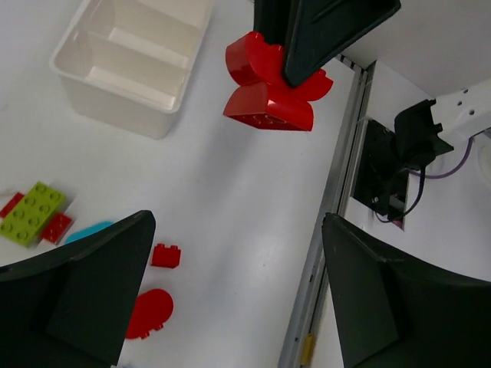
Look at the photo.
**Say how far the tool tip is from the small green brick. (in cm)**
26.4 centimetres

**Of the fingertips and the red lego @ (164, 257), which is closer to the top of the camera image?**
the fingertips

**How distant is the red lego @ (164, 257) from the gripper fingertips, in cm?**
22.8 centimetres

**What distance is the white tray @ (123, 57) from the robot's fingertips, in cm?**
35.7 centimetres

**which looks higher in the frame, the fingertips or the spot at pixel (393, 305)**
the fingertips

